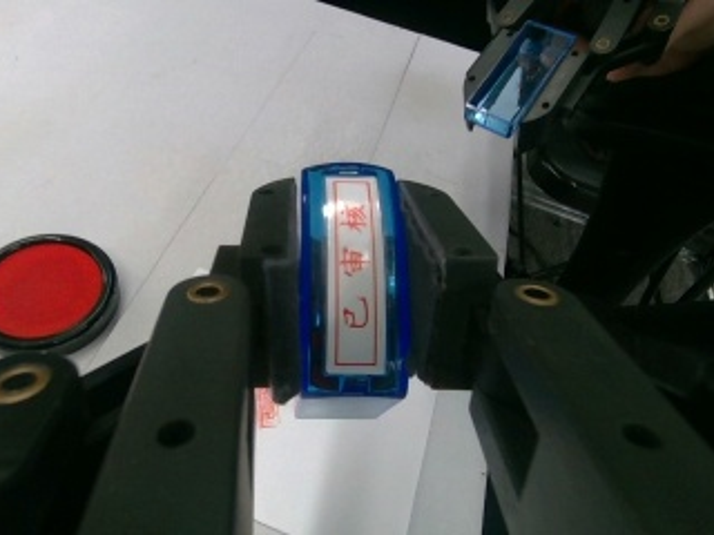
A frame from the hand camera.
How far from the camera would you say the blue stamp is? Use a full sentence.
The camera is separated from the blue stamp by 9.0 cm.
